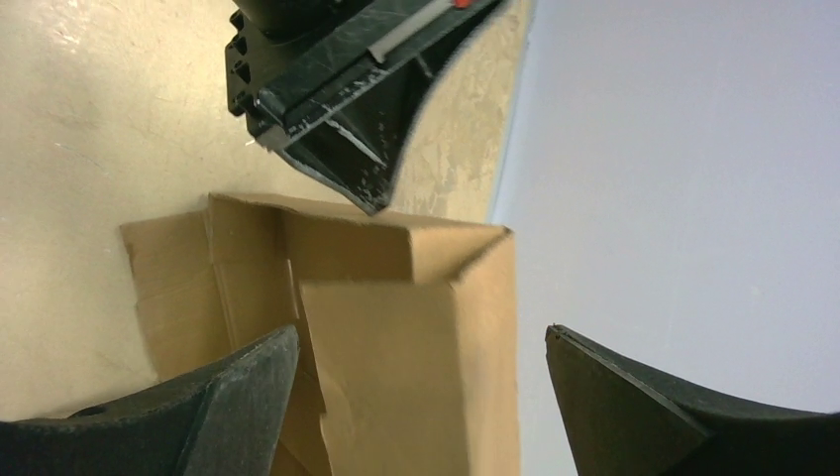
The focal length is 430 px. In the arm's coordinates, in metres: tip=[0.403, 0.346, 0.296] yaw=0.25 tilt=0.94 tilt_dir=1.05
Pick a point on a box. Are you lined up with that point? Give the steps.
Box: pixel (235, 253)
Where the gripper would land, going straight down: (422, 320)
Gap right in the picture: about 0.034 m (measured in the arm's xy plane; from this camera angle, the point appears left of the landing spot)
Gap up in the picture: about -0.025 m (measured in the arm's xy plane; from this camera angle, the point appears above the landing spot)
Picture right, in the arm's axes = (cos(yaw), sin(yaw)) = (cos(0.25), sin(0.25)) = (0.969, 0.247)
Picture up, in the arm's axes = (-sin(yaw), cos(yaw)) = (-0.247, 0.969)
Move = gap right * picture right + gap up * picture up = 0.034 * (0.969, 0.247) + (-0.025) * (-0.247, 0.969) = (0.039, -0.016) m
Target = tip + move = (0.403, 0.346) + (0.039, -0.016) = (0.442, 0.330) m
Length of the move = sqrt(0.039^2 + (-0.016)^2) = 0.042 m
Lined up (within 0.02 m)? 0.042 >= 0.02, so no
